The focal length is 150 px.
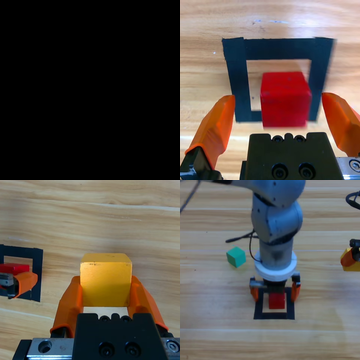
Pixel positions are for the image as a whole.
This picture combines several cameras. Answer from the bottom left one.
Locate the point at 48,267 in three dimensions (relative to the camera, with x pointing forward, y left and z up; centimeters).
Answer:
(27.9, 7.7, 0.4)

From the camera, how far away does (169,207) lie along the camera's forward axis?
22.4 centimetres

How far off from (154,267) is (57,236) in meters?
0.18

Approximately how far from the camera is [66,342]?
0.08m

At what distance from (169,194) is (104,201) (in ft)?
0.34

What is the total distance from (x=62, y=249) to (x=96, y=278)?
16.0cm

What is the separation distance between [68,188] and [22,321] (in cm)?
26.7

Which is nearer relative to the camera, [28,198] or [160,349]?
[160,349]

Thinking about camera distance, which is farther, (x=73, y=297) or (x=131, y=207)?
(x=131, y=207)

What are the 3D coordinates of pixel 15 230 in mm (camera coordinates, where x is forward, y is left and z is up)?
(284, 140, 74)

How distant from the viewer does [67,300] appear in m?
0.11

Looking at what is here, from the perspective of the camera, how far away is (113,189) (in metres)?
0.24

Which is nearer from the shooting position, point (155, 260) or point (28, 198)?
point (155, 260)

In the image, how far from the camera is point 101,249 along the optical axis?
25.4 cm

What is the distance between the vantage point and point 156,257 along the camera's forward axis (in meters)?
0.24

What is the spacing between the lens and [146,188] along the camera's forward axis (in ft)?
0.75

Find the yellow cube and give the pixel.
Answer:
(106, 278)

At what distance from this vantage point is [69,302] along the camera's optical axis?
4.21 inches
